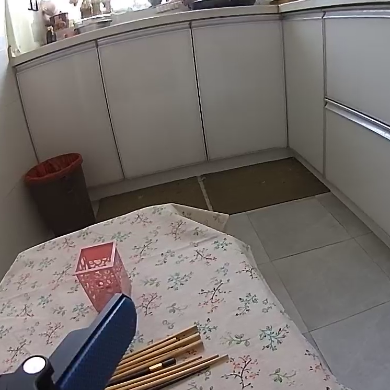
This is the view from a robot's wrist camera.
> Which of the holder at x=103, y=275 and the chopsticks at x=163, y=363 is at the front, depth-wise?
The chopsticks
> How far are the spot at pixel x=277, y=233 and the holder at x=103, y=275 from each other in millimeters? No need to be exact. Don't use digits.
Seven hundred twenty-six millimetres
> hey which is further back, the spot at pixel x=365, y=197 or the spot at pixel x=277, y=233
The spot at pixel x=277, y=233
